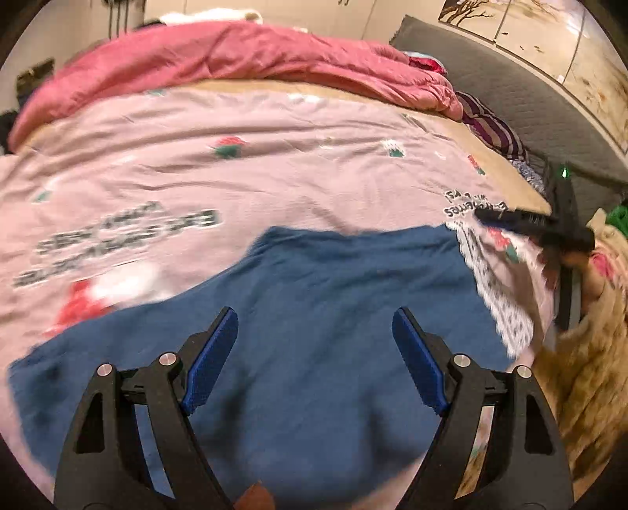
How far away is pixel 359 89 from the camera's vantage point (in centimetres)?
64.9

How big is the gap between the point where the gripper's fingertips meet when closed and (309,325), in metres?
0.050

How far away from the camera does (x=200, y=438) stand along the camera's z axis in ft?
0.345

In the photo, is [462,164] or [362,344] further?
[462,164]

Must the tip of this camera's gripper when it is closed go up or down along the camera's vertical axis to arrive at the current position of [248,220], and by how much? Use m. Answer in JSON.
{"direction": "up", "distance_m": 0.065}

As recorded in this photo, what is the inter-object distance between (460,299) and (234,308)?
238mm

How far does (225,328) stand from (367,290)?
0.141 meters

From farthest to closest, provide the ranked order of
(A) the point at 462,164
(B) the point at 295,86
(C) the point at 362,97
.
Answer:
(C) the point at 362,97 > (B) the point at 295,86 > (A) the point at 462,164

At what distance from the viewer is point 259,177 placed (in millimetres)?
276

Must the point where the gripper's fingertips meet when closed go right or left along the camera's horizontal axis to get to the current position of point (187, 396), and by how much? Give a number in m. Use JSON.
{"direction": "left", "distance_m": 0.038}

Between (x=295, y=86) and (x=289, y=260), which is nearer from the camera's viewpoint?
(x=289, y=260)

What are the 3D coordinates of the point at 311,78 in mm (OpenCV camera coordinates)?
(-5, -526, 604)

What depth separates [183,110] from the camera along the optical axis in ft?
1.057

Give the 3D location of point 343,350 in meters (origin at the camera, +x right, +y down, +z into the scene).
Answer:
(0.022, 0.073, 0.168)

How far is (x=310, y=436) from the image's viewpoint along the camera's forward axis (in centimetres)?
12.4

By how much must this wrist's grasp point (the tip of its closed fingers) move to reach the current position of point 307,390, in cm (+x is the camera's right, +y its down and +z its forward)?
(-0.3, 5.9, 1.4)

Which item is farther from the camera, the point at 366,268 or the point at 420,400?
the point at 366,268

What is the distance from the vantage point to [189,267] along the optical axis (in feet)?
0.613

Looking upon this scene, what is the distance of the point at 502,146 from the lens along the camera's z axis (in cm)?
84.7

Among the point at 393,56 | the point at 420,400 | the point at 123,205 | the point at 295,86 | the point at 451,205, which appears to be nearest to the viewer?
the point at 420,400

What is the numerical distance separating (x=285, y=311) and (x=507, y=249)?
394 millimetres

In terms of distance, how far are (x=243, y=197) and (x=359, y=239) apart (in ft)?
0.430

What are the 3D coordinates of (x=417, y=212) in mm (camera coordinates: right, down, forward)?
(149, -54, 320)

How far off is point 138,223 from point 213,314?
130 millimetres

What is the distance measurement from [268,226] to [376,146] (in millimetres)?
282

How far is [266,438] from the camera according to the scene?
0.387ft

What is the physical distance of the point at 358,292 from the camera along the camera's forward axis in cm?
20.3
